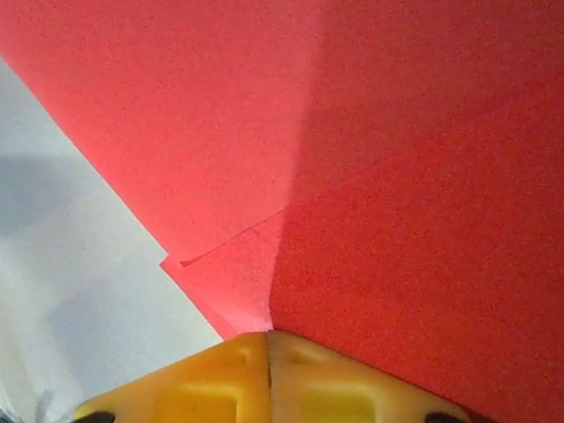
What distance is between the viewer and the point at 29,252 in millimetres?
167

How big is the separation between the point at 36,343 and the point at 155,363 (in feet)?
0.376

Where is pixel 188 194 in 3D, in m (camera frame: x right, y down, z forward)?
(-0.017, -0.003, 0.090)

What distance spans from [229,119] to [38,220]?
99 mm

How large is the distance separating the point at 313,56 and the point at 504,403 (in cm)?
5.0

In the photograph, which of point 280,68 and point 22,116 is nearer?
point 280,68

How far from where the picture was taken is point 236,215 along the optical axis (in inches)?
3.29

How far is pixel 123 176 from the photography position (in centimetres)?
10.2

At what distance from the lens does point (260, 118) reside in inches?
2.75

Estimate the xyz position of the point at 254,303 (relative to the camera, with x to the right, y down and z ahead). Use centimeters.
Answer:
(-0.5, 1.7, 9.2)

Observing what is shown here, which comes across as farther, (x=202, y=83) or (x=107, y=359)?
(x=107, y=359)

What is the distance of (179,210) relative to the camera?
94 millimetres

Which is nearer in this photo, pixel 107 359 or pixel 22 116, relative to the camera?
pixel 22 116

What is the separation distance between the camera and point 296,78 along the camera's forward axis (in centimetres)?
6.3

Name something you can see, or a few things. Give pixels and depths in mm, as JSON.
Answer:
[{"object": "sheet", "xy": [433, 129], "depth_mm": 55}]

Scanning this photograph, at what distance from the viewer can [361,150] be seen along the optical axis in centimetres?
6.2

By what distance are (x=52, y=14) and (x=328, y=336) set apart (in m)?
0.075

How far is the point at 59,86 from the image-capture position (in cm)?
9.9
